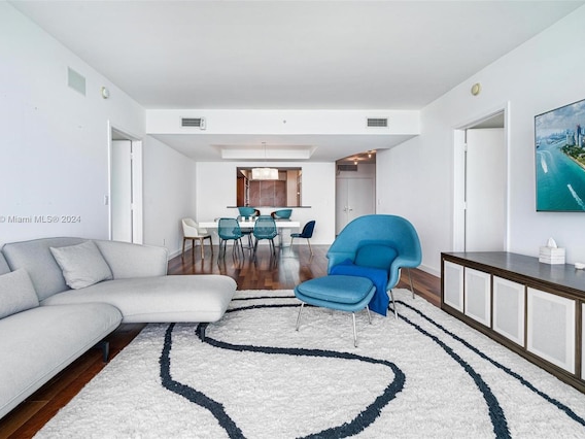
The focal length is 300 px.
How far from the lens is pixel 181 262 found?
5.49m

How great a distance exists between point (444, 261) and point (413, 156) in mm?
2714

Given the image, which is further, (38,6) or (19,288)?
(38,6)

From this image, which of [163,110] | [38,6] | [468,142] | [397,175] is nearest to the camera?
[38,6]

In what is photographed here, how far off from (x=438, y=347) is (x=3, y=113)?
3.70 m

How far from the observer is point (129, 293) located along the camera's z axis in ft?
7.13

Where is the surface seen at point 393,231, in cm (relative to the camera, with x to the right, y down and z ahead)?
(103, 12, 310)

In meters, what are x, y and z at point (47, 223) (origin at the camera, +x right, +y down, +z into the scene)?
(-2.24, 0.03, 2.61)

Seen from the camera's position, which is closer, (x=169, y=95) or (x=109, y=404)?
(x=109, y=404)

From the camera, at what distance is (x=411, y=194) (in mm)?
5248

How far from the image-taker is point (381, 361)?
202 cm

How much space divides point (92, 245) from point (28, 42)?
5.92ft

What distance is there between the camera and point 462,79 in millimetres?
3813

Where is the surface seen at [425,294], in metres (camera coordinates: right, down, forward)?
(1.56, 0.88, 3.59)

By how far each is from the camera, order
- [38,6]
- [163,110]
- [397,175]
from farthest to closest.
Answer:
[397,175]
[163,110]
[38,6]

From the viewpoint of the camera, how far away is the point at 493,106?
131 inches

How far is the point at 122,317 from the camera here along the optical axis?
208 centimetres

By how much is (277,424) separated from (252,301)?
182 cm

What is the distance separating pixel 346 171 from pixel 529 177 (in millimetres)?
6765

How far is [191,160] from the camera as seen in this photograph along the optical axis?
7.36 metres

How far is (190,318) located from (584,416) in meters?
2.30

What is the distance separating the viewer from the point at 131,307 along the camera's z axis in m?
2.12

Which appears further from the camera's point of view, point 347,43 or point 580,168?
point 347,43
